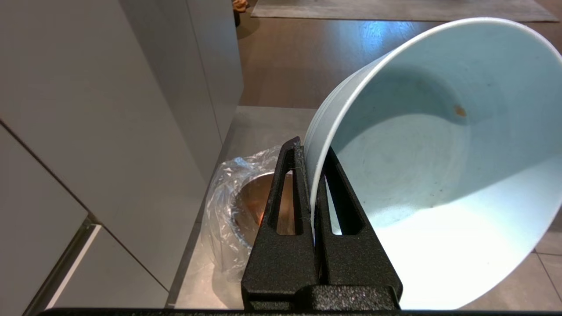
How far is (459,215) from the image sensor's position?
21.0cm

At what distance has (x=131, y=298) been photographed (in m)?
0.515

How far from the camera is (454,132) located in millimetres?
206

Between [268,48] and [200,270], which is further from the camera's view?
[268,48]

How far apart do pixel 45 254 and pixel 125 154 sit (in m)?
0.181

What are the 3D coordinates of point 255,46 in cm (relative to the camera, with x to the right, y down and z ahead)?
(-13.4, -65.0, 159.8)

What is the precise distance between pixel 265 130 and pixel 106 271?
79.0cm

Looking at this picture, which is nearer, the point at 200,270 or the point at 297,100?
the point at 200,270

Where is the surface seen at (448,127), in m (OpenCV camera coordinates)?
(0.122, -0.026, 0.205)

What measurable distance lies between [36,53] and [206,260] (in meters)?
0.643

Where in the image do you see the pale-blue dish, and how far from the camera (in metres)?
(439,166), 0.216 metres

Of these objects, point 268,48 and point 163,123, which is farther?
point 268,48

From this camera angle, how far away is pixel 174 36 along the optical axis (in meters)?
0.589

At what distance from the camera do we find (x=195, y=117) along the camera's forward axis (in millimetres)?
732

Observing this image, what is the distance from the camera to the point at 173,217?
656mm

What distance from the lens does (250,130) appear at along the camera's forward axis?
3.756ft

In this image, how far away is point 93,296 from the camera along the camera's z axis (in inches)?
16.44

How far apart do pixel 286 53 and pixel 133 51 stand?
46.80 inches
